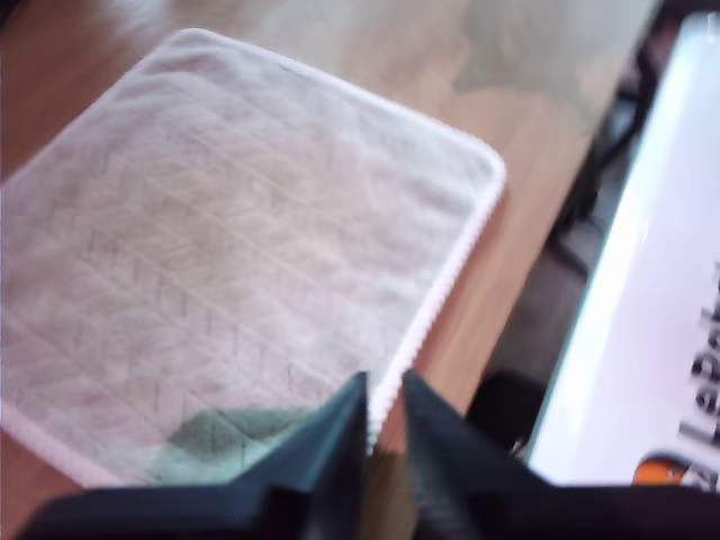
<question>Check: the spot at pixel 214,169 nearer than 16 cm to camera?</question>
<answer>no</answer>
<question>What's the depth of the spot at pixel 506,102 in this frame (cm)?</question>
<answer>Depth: 35.9 cm.</answer>
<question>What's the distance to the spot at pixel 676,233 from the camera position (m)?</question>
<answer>Close to 0.303 m.</answer>
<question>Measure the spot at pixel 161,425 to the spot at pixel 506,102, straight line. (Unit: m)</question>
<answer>It's about 0.298 m.</answer>
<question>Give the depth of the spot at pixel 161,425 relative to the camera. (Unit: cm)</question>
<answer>I'd estimate 24.3 cm.</answer>
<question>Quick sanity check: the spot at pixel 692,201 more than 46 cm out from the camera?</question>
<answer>no</answer>
